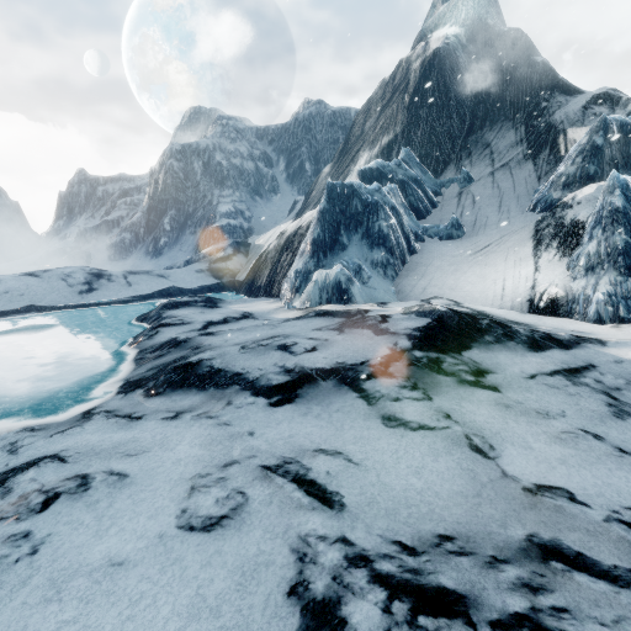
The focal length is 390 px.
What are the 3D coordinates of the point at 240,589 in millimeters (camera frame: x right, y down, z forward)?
(-683, 2450, 3643)

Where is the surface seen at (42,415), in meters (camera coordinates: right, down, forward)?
(-6.49, 2.37, 9.06)

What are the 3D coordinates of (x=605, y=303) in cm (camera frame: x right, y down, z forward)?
(1044, -48, 1506)

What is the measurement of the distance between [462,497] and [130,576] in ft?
12.3

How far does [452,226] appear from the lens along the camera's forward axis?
1021 inches

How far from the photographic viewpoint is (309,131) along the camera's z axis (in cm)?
7069

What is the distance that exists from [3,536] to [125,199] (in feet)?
270

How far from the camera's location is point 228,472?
18.1 ft

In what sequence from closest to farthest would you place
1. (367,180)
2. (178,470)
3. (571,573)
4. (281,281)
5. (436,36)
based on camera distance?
1. (571,573)
2. (178,470)
3. (281,281)
4. (367,180)
5. (436,36)

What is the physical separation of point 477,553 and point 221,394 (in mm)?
5821

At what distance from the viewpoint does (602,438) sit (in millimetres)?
6442

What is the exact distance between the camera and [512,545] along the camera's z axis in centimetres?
408

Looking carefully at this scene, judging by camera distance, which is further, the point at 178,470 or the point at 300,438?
the point at 300,438

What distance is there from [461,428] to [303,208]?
39.5 m

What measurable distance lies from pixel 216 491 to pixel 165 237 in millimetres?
60660

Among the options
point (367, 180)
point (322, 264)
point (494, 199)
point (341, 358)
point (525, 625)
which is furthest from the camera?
point (367, 180)

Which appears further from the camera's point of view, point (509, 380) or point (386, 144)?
point (386, 144)

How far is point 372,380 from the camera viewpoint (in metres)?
8.55

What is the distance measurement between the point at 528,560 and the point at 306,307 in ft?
56.6

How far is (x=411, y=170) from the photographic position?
31.7 meters

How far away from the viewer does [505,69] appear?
125ft

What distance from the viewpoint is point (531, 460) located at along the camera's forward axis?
5.78 metres

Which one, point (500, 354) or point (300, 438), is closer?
point (300, 438)
